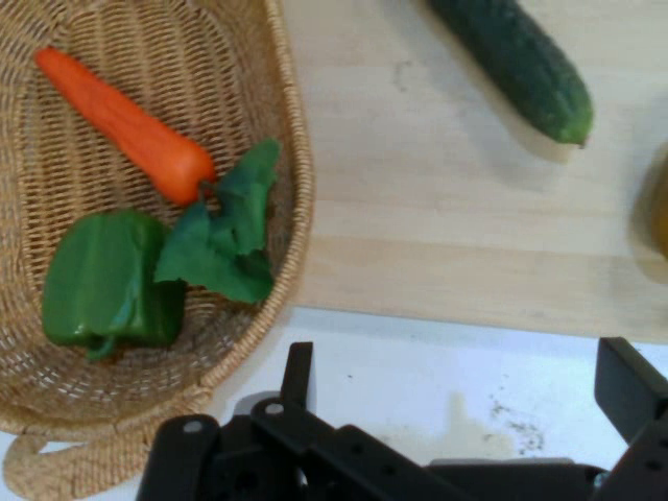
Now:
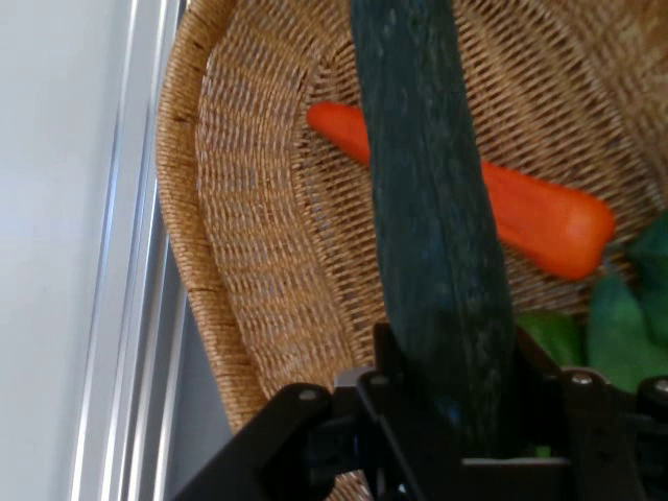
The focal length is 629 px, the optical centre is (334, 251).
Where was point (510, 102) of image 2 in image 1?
[182, 84]
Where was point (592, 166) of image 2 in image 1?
[220, 137]
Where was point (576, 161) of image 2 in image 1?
[211, 132]
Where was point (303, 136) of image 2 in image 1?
[32, 74]
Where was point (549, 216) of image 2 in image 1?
[167, 153]
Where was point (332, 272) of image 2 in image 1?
[23, 181]
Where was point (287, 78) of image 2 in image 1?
[32, 28]
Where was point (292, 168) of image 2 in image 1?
[17, 97]
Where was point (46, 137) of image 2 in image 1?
out of view
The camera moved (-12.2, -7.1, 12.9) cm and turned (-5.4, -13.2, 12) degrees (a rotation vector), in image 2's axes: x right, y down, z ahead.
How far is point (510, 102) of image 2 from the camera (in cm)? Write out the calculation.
Match in image 1: (182, 84)
Lens distortion: small
With the camera's turn undone = (182, 84) rotated by (5.4, 13.2, -12) degrees = (290, 46)
Parallax in x = 290 - 510 = -220 px
Pixels from centre = 290 - 334 = -44 px
Depth = (focal length * move right - pixels from centre * move ahead) / parallax = (629 * (-12.2) - (-44) * 12.9) / (-220) = (-7673.8 - (-567.6)) / (-220) = -7106.2 / (-220) = 32.3 cm
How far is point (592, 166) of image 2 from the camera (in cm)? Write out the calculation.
Match in image 1: (220, 137)
Lens distortion: small
With the camera's turn undone = (220, 137) rotated by (5.4, 13.2, -12) degrees = (337, 89)
Parallax in x = 337 - 592 = -255 px
Pixels from centre = 337 - 334 = 3 px
Depth = (focal length * move right - pixels from centre * move ahead) / parallax = (629 * (-12.2) - 3 * 12.9) / (-255) = (-7673.8 - 38.7) / (-255) = -7712.5 / (-255) = 30.2 cm
